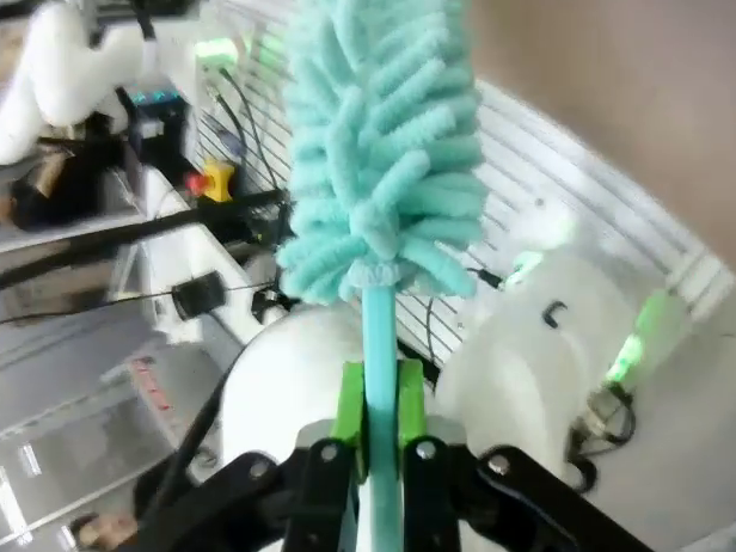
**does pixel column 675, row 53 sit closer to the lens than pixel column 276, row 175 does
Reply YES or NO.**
YES.

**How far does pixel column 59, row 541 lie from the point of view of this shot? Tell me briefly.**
Roughly 1.642 m from the viewpoint.

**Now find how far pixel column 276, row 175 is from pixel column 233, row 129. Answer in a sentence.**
It's about 0.158 m.

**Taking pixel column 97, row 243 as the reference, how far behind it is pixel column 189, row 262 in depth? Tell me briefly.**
Roughly 0.499 m.

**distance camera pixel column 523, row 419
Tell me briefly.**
0.258 m or so.

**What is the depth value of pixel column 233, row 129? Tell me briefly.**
About 0.817 m from the camera.

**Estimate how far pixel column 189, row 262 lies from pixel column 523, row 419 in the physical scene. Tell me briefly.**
Around 0.848 m, point to point.

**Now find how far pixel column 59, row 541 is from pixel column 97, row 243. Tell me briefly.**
roughly 2.422 m

